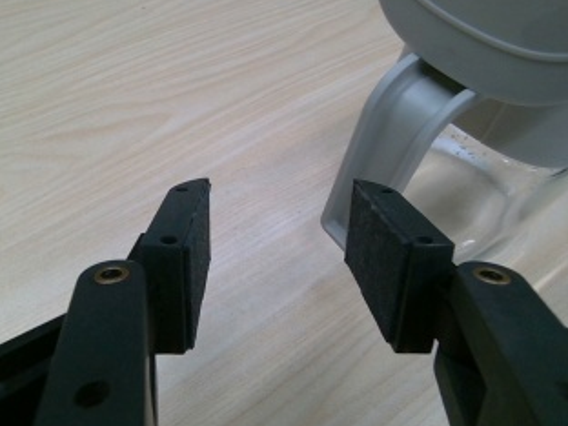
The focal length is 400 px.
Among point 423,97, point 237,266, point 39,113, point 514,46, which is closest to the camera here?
point 514,46

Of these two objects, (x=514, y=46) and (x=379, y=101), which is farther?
(x=379, y=101)

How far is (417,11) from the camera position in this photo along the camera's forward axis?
0.107 meters

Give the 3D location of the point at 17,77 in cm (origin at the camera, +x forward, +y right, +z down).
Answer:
(23.5, -16.8, -8.5)

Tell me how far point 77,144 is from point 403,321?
19.2 cm

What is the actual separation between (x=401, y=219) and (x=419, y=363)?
93mm

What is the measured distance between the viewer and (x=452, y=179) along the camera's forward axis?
21.8 cm

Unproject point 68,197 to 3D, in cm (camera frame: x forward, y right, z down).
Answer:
(18.5, -10.5, -0.8)

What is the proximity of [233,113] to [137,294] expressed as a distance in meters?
0.181

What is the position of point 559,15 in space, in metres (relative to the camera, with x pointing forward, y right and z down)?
(0.089, 0.059, -0.043)

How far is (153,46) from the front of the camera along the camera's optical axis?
268mm

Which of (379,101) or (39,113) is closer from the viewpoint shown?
(379,101)

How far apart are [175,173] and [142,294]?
0.141m

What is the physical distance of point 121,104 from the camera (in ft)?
0.749

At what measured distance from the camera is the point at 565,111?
116 millimetres

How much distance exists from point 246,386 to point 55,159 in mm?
151

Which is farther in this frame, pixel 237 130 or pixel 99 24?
pixel 99 24

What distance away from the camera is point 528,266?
19.0cm

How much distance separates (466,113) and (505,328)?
8.2 cm

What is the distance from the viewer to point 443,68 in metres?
0.109

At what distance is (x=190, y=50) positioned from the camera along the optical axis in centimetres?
26.9

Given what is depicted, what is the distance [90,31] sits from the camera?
0.891 ft

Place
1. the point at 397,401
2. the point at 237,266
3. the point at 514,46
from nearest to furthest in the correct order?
1. the point at 514,46
2. the point at 397,401
3. the point at 237,266
